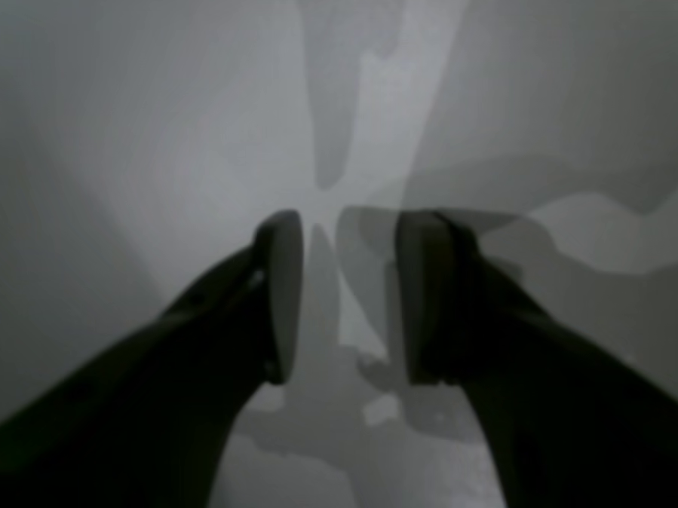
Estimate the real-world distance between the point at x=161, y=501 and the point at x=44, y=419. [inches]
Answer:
Approx. 1.0 in
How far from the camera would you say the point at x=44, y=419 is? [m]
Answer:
Approx. 0.056 m
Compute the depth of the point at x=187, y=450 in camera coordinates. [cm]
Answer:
Approx. 7.4 cm
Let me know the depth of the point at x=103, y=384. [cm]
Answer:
Approx. 6.1 cm
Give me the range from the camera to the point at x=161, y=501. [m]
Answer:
Approx. 0.069 m
